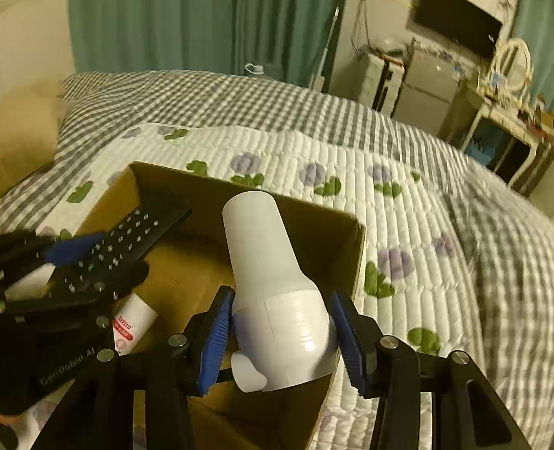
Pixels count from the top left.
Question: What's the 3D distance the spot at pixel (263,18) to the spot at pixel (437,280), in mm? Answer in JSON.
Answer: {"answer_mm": 2333}

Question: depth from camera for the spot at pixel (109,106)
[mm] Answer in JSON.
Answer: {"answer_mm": 399}

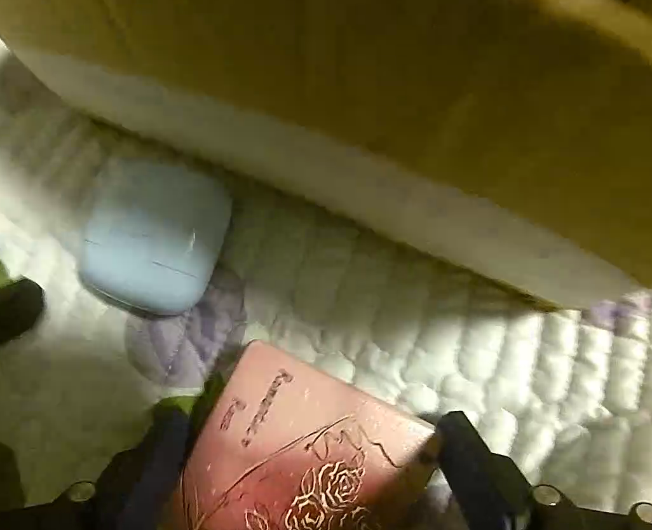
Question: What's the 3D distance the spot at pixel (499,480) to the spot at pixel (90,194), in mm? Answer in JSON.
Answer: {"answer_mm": 158}

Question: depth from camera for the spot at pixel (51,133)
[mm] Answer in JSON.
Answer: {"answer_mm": 130}

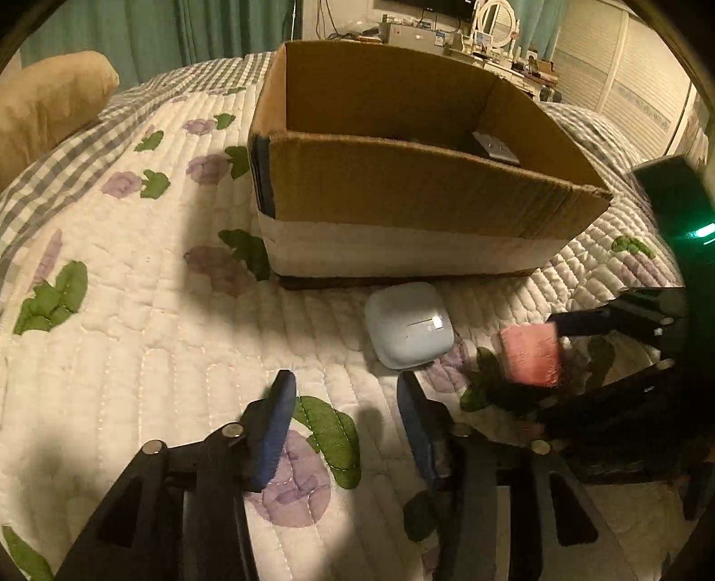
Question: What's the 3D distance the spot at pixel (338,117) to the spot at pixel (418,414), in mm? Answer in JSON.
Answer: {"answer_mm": 265}

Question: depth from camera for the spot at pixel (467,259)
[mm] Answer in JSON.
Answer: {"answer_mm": 159}

